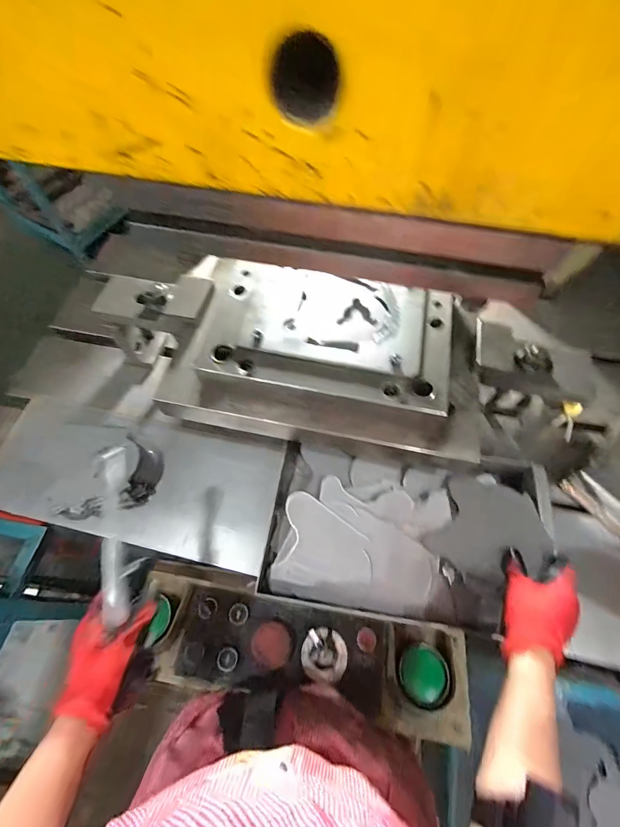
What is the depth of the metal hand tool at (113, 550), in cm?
38.2
